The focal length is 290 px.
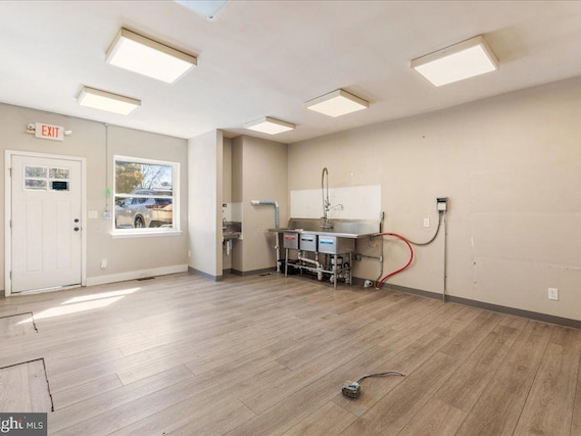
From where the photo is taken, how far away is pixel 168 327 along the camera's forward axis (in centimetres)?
332

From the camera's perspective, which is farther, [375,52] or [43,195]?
[43,195]

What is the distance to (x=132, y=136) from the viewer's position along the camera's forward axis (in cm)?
556

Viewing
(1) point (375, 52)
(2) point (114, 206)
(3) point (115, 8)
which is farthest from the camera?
(2) point (114, 206)

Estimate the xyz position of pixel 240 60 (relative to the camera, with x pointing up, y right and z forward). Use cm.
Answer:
(158, -50, 295)

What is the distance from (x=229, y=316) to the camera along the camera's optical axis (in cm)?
365

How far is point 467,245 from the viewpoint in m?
3.93

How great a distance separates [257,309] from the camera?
3871mm

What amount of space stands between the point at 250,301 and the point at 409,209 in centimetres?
284

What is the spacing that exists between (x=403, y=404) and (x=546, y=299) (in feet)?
8.66

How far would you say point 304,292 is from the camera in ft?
15.4

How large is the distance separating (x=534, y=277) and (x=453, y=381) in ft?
6.97

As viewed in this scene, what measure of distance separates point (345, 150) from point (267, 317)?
11.1ft

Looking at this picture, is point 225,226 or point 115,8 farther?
point 225,226

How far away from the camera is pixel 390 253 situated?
479 cm

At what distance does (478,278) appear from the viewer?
3.82m

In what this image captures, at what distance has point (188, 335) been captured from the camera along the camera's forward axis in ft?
10.2

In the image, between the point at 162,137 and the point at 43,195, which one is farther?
the point at 162,137

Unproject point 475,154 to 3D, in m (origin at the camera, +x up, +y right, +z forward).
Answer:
(0.87, 2.54, 3.86)

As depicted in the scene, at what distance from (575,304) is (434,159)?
2404 millimetres

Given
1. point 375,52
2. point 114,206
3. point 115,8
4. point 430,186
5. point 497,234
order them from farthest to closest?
point 114,206 > point 430,186 > point 497,234 > point 375,52 > point 115,8

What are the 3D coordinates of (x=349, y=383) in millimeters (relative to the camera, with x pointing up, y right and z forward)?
(-1199, 434, 2087)

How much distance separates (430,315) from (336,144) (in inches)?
136
